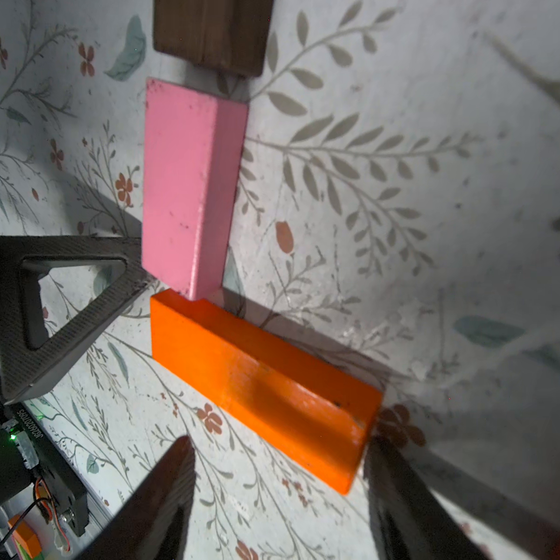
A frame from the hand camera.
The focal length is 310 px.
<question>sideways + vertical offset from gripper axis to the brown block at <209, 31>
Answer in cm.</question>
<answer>1.9 centimetres left / 10.3 centimetres up</answer>
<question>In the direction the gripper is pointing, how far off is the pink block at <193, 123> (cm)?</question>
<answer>3.3 centimetres</answer>
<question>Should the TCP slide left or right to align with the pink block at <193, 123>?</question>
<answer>left</answer>
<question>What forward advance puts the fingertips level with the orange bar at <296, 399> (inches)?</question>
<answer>0.2 inches</answer>
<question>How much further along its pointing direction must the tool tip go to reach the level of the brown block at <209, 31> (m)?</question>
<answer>0.031 metres</answer>
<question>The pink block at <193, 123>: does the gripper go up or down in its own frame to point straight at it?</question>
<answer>up</answer>
